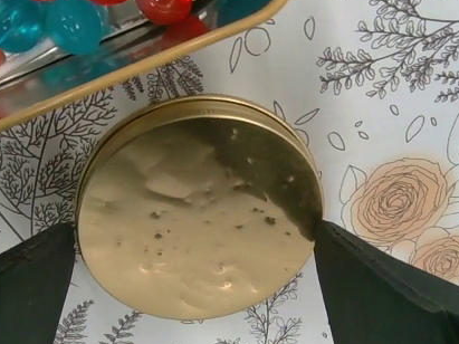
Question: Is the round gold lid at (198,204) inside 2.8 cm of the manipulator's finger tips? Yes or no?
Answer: Yes.

